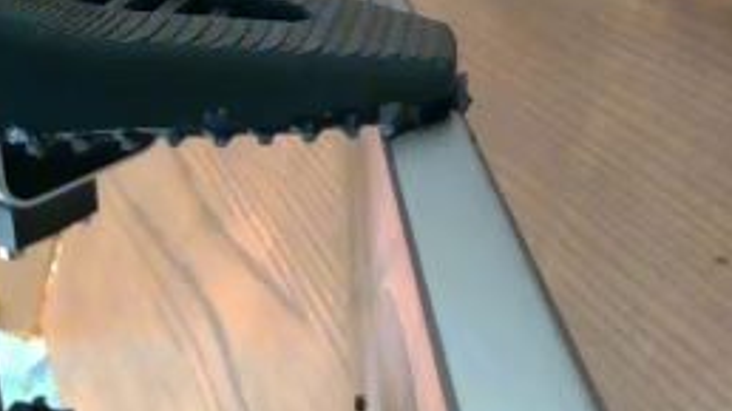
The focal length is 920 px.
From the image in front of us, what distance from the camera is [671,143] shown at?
24.2 centimetres

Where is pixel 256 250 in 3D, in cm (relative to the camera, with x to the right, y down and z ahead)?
(-5.4, 2.2, 45.7)

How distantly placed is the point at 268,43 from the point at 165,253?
0.507 meters

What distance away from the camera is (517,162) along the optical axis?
294mm

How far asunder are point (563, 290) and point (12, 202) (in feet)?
0.538

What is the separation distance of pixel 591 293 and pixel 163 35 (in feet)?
0.675

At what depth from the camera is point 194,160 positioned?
1.794ft

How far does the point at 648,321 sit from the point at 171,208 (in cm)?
38.2

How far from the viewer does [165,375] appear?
544 mm

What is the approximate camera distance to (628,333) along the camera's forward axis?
0.813 feet

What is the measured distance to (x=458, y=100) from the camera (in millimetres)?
85

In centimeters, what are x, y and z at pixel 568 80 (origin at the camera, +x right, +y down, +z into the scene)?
(6.2, -3.8, 27.8)

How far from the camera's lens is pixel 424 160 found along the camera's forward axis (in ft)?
0.261

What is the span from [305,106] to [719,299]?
0.574ft

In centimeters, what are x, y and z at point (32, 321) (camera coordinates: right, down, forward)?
(-29.9, 10.4, 83.4)

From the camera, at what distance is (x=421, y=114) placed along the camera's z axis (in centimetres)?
8.3

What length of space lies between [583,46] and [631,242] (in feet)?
0.207

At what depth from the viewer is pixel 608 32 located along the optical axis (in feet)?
0.872
